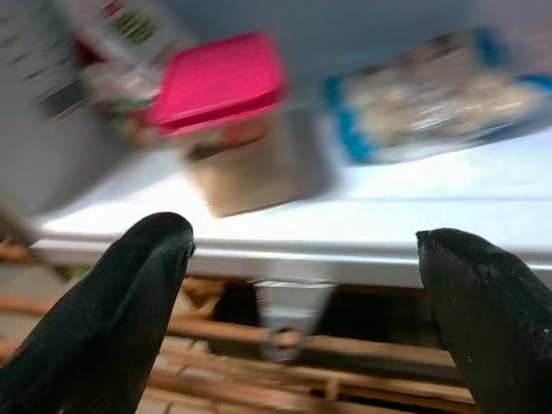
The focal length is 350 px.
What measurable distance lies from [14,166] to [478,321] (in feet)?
0.86

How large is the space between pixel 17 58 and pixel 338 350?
0.857 ft

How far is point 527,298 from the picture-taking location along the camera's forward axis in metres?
0.06

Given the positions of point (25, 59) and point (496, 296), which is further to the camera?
point (25, 59)

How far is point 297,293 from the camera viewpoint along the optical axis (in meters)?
0.21

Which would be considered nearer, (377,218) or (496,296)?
(496,296)

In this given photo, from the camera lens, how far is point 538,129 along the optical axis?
8.28 inches

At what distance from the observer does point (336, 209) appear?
0.22 meters

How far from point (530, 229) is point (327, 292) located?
0.364ft

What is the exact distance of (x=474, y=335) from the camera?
0.07 meters

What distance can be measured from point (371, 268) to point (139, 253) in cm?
14.6

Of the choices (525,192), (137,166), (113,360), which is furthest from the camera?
(137,166)

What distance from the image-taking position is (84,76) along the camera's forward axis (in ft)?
0.80

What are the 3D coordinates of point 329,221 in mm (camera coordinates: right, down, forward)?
(33, 11, 213)

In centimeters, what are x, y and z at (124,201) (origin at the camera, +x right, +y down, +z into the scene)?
(-11.2, -0.1, 25.9)

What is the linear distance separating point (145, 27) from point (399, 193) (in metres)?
0.21

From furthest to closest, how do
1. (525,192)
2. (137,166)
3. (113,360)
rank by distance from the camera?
(137,166) → (525,192) → (113,360)

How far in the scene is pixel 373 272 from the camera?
19.2 cm

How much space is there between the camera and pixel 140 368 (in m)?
0.07

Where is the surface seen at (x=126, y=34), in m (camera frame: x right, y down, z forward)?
(-0.103, -0.116, 0.240)

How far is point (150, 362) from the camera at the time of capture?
0.08 m

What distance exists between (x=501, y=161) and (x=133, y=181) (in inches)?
10.08
